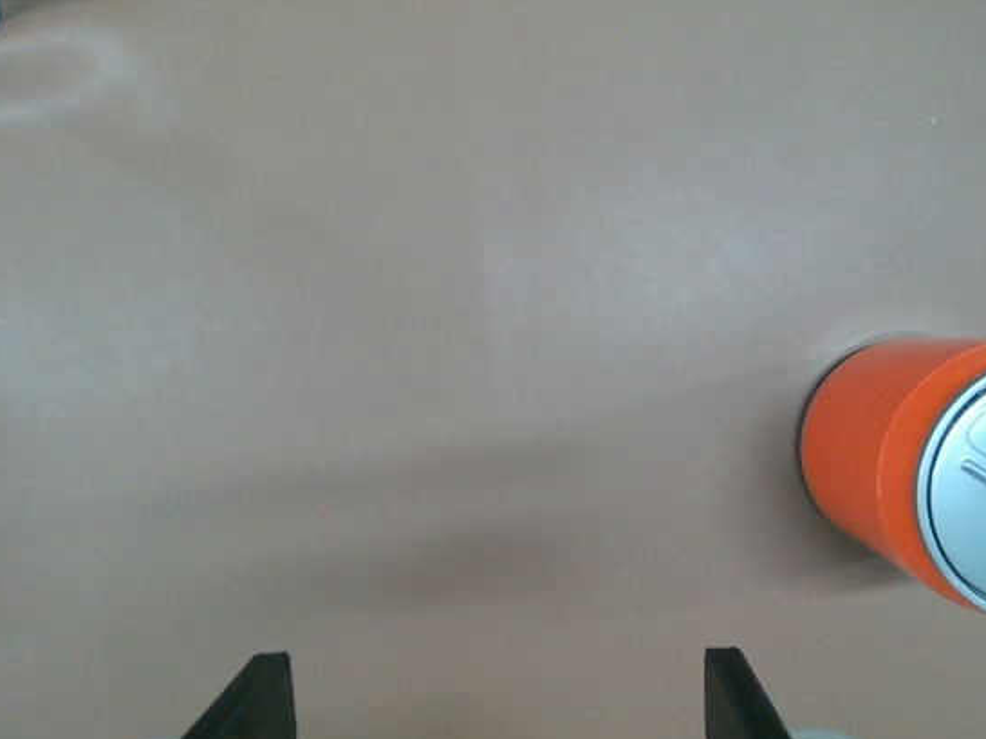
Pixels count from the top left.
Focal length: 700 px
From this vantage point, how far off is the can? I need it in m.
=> approx. 0.410m
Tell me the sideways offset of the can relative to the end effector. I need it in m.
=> right: 0.260m
